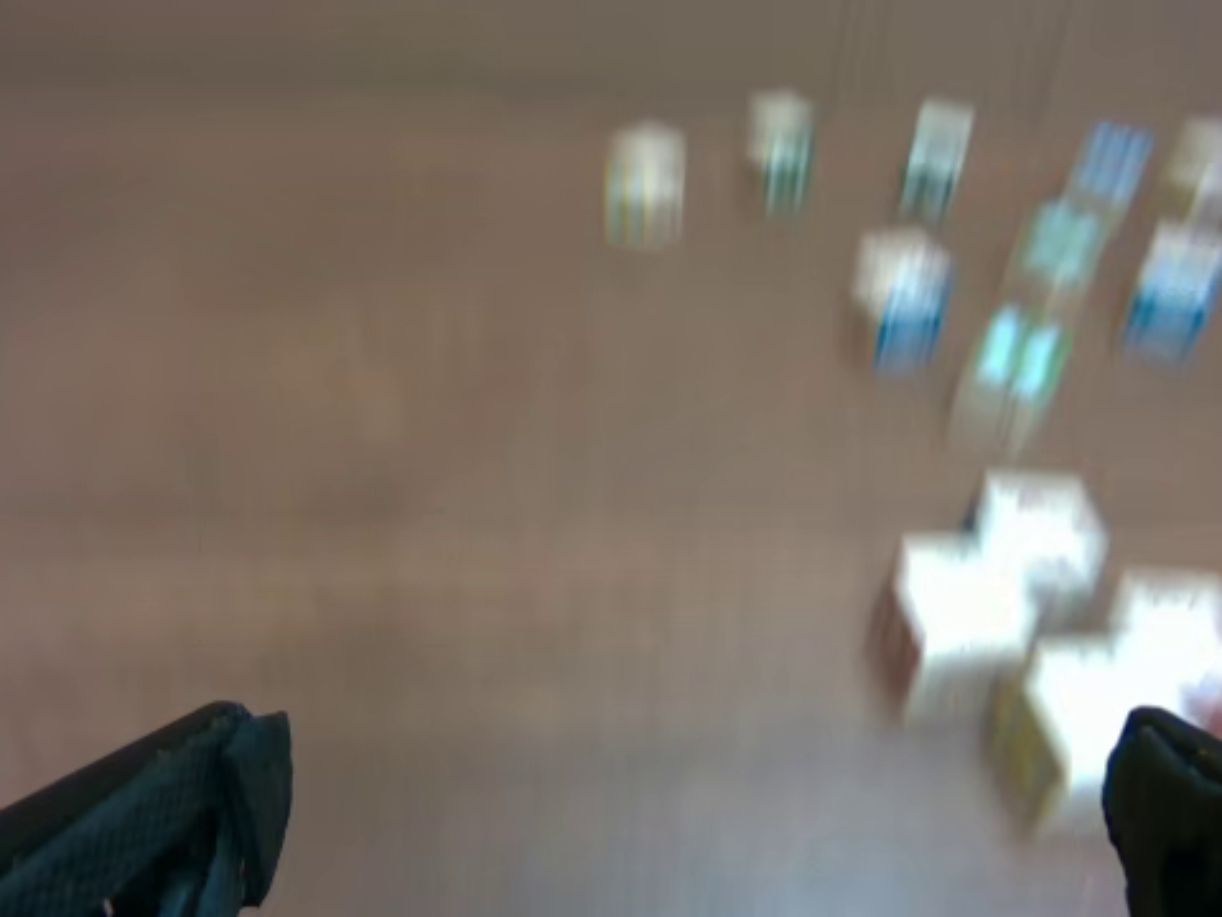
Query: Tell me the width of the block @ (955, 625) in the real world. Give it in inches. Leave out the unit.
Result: 1.6
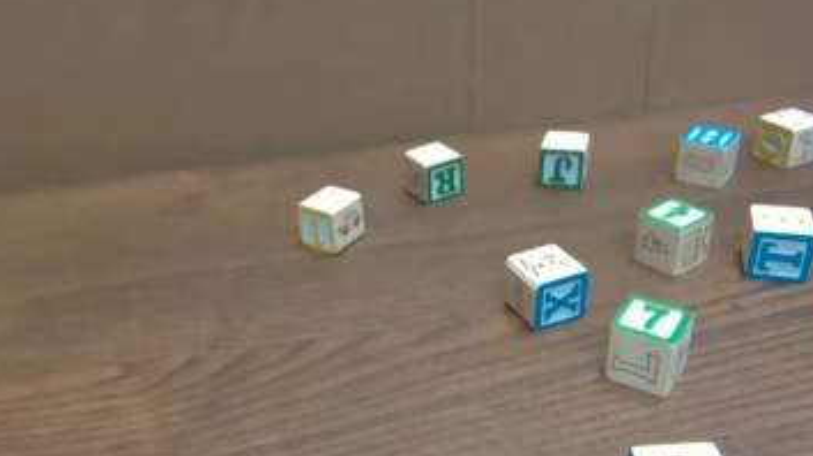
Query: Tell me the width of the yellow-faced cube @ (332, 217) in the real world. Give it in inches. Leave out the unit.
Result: 1.5
